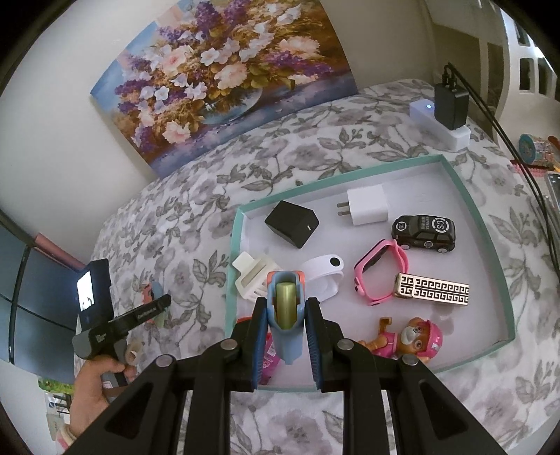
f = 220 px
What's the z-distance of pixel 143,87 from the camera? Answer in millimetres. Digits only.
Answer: 327
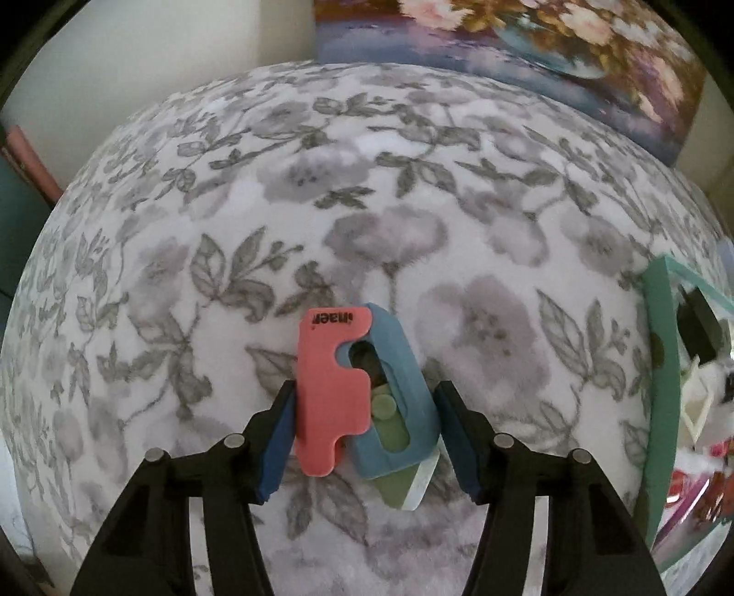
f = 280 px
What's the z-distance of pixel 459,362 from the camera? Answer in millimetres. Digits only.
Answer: 126
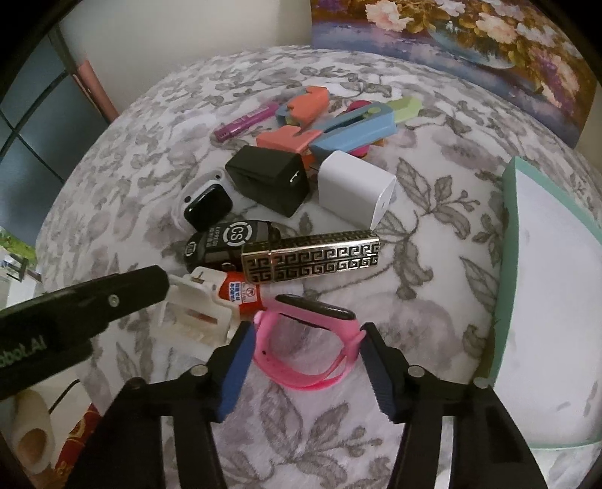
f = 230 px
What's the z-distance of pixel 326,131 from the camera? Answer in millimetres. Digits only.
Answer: 151
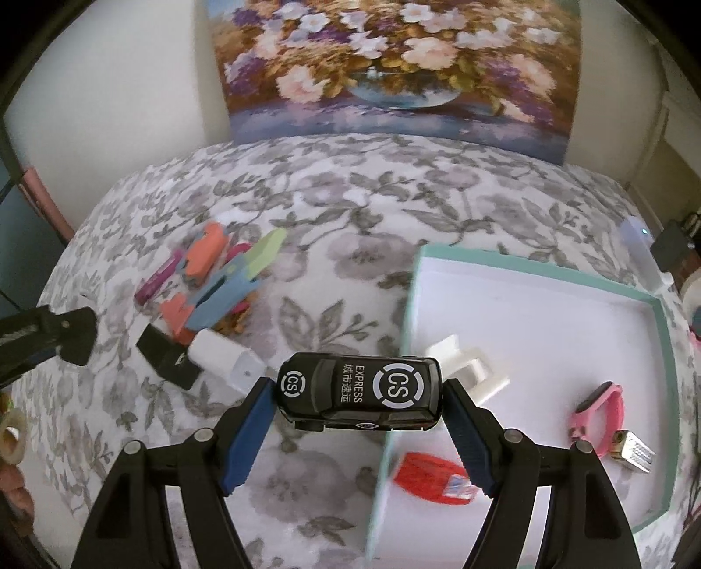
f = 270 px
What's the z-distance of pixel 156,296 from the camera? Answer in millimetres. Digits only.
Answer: 241
